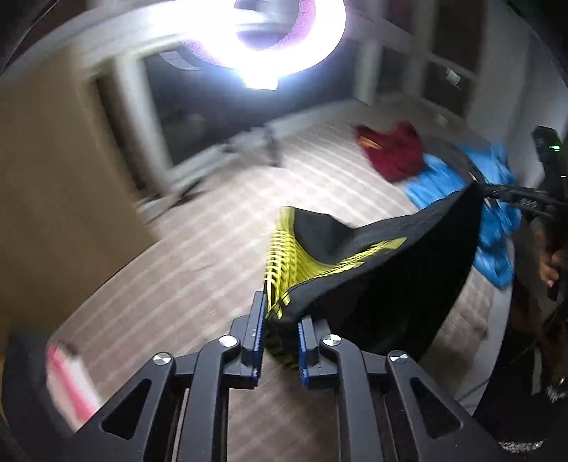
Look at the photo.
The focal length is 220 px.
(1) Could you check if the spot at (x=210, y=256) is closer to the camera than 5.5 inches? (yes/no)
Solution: No
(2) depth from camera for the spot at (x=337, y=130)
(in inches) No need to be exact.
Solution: I'd estimate 23 inches.
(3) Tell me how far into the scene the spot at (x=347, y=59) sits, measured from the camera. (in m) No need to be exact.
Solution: Somewhere near 0.58 meters.
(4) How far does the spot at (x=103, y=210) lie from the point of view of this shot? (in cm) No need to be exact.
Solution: It's roughly 30 centimeters from the lens.
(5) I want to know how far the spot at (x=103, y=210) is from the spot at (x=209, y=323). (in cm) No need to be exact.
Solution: Approximately 29 centimeters.
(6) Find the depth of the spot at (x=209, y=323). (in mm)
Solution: Somewhere near 269 millimeters.
